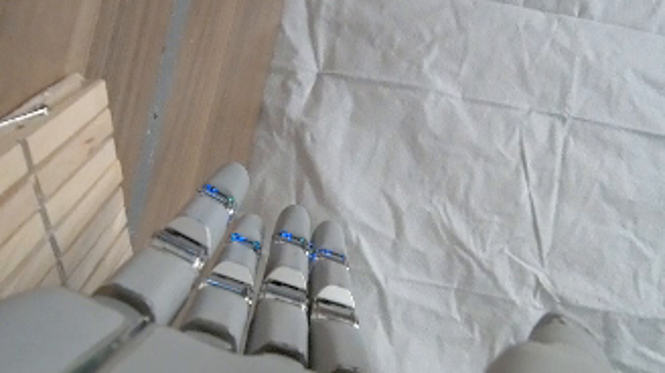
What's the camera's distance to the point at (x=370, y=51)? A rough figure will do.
0.54 m
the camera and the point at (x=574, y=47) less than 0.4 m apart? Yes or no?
No
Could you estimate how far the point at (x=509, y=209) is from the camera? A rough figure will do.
0.52 m
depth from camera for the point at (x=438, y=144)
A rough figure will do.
0.53 m
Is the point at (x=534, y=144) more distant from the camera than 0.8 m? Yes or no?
No
